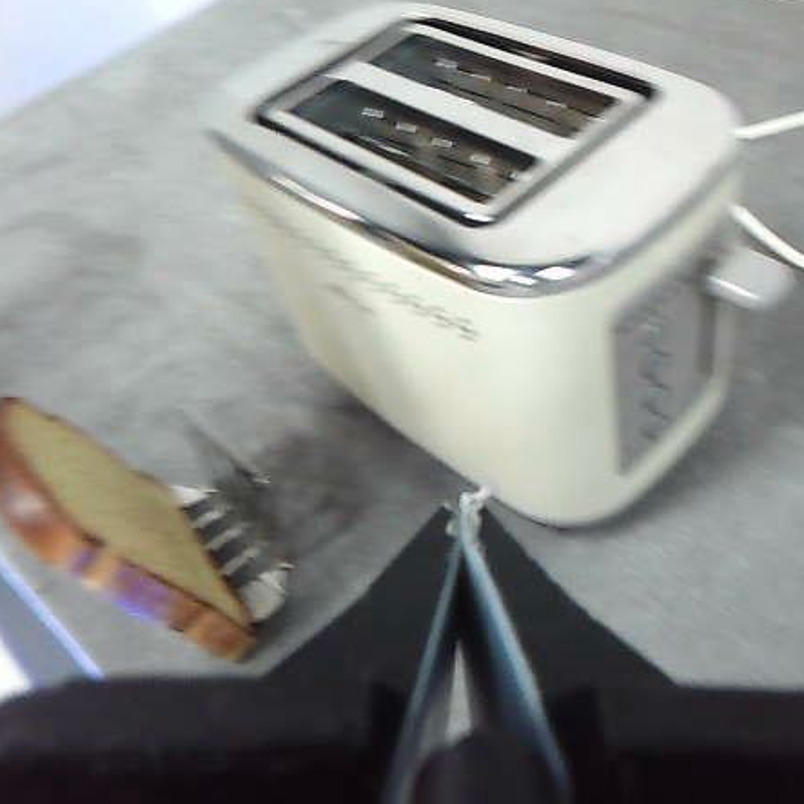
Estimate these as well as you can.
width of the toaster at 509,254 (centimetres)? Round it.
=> 29 centimetres
